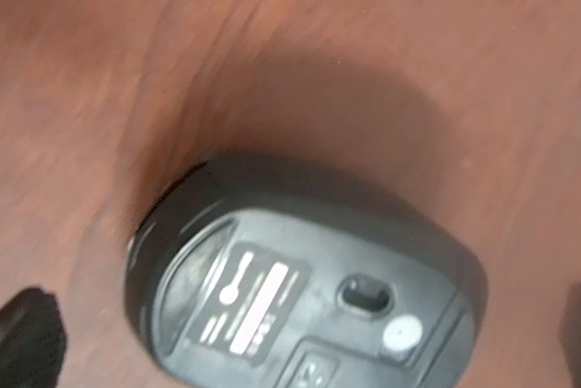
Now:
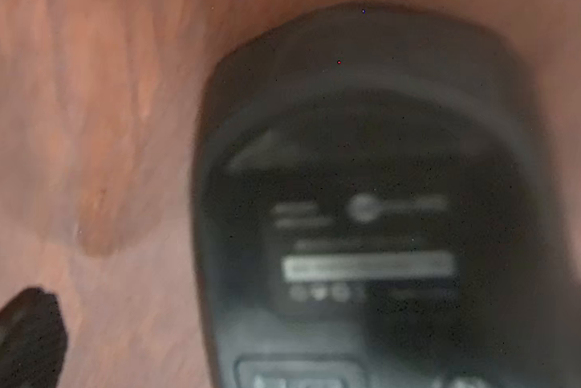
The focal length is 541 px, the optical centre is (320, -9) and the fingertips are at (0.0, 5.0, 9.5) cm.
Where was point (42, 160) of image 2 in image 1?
[86, 189]
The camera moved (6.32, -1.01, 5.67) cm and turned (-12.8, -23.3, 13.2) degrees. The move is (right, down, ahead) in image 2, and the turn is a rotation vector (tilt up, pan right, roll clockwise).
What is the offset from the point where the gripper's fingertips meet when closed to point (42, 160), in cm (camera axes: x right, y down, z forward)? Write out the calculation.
In image 1: (86, 189)
Lens distortion: small
Without the rotation = (86, 189) rotated by (12.8, 23.3, -13.2) degrees = (355, 69)
Parallax in x = 355 - 42 = 313 px
Pixels from centre = 355 - 320 = 35 px
Depth = (focal length · move right - pixels from centre · move ahead) / parallax = (541 · 6.32 - 35 · 5.67) / 313 = (3419.12 - 198.45) / 313 = 3220.67 / 313 = 10.3 cm
Right of the camera ≈ -5.3 cm
Down from the camera ≈ 3.0 cm
From the fingertips = (right, down, depth) - fingertips = (-5.3, 3.0, 10.3) - (0.0, 5.0, 9.5) = (-5.3, -2.0, 0.8) cm
Between the fingers? no
